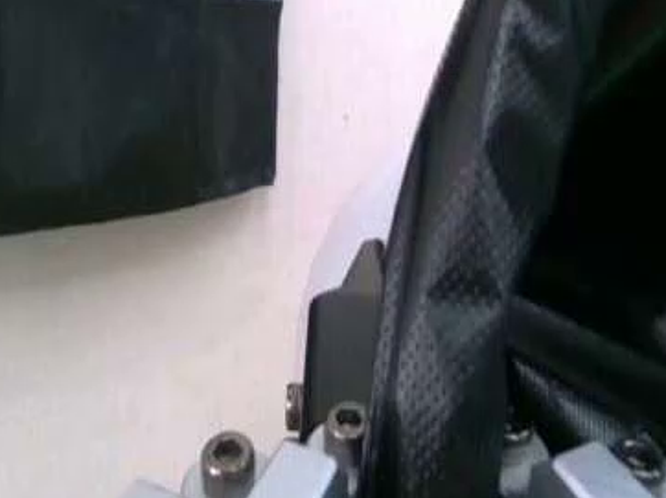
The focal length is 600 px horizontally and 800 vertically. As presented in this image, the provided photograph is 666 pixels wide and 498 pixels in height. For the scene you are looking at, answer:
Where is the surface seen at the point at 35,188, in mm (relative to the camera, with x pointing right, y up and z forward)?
(-184, 28, 373)

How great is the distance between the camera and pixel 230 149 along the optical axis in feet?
1.518

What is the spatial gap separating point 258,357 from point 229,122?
178mm

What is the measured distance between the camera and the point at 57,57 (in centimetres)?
36.5

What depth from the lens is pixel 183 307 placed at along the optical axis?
49.8cm

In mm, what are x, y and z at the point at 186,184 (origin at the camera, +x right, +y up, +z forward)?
(-107, 35, 442)

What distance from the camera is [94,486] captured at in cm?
48.2

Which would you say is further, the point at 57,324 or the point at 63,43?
the point at 57,324

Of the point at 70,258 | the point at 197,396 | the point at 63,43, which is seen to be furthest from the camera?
the point at 197,396

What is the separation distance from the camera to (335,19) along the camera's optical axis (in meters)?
0.528

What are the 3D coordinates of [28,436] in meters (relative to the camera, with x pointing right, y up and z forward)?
(-0.226, -0.105, 0.441)

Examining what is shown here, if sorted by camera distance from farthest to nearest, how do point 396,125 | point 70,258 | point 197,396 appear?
point 396,125, point 197,396, point 70,258

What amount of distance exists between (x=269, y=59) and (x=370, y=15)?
0.408 ft

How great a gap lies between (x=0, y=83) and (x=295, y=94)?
237 mm

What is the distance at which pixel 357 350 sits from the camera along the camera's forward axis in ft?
0.383

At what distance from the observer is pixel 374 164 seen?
591 mm

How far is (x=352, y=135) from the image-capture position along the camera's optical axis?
56.6cm

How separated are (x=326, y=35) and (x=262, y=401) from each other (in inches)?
10.24

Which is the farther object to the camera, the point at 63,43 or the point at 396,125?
the point at 396,125

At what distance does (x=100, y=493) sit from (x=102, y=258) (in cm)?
15.2

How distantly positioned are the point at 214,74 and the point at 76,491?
0.889 feet

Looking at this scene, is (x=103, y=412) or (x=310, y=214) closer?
(x=103, y=412)

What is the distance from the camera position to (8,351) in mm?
421
